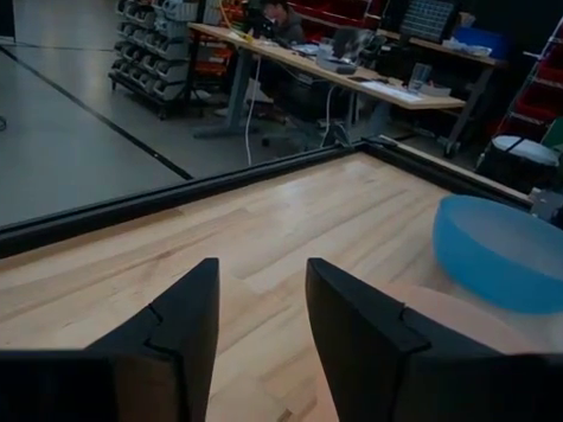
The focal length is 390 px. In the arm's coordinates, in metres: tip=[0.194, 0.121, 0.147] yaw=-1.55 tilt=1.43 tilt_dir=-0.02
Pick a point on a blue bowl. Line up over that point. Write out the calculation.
Blue bowl: at (514, 272)
Where the gripper would land: below the image
Error right in the image ≈ 0.272 m
Error up in the image ≈ 0.191 m
Image right, in the arm's axes = (cos(yaw), sin(yaw)) = (cos(-1.55), sin(-1.55)) = (0.021, -1.000)
Image up, in the arm's axes = (-sin(yaw), cos(yaw)) = (1.000, 0.021)
Move = error right * image right + error up * image up = 0.272 * (0.021, -1.000) + 0.191 * (1.000, 0.021) = (0.197, -0.268) m
New position = tip + move = (0.194, 0.121) + (0.197, -0.268) = (0.391, -0.147) m
Length of the move = sqrt(0.197^2 + (-0.268)^2) = 0.333 m
Lined up already (within 0.02 m)? 0.333 >= 0.02, so no
